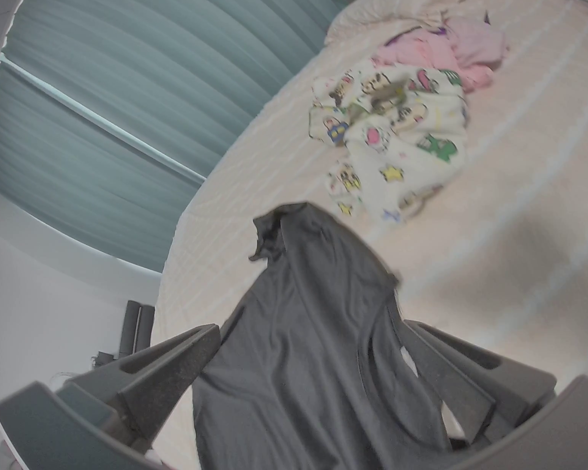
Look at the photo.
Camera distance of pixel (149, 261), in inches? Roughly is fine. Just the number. 84
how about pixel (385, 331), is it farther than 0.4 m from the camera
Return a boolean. false
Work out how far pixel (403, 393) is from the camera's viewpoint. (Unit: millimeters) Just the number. 132
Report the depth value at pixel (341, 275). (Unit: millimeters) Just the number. 223
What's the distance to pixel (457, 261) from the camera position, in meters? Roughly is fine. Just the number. 0.15
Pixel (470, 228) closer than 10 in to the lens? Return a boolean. true
